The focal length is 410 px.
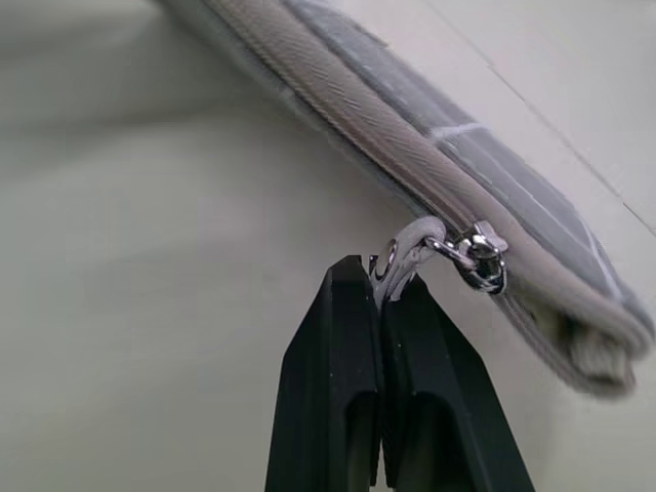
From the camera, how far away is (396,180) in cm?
8.6

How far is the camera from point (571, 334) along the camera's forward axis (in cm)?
8.2

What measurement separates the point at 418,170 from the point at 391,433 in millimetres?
51

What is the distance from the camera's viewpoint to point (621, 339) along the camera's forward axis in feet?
0.256

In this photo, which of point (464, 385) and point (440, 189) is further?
point (440, 189)

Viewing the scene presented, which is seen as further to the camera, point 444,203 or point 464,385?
point 444,203

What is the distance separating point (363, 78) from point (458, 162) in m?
0.027

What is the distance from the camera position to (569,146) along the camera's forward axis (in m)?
0.246

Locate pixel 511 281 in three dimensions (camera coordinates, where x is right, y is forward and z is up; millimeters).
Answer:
(39, 82, -7)

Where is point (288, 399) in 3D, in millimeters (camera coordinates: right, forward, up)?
(-5, 61, -23)

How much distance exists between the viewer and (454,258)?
0.076 meters

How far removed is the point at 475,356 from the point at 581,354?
0.034 meters

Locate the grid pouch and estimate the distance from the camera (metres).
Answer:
[574,347], 0.083 metres

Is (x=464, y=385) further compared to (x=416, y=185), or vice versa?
(x=416, y=185)

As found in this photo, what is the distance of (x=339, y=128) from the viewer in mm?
87

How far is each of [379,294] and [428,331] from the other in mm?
11

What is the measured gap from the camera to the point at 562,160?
23.6cm

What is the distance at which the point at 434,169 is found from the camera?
0.275 feet
